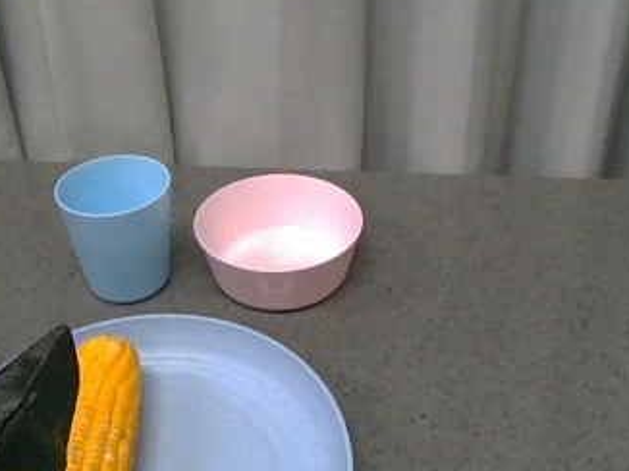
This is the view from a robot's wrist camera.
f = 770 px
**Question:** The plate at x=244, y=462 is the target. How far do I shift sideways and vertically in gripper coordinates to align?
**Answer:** 4.8 cm to the left / 27.4 cm down

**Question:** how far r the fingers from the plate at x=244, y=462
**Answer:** 34.6 cm

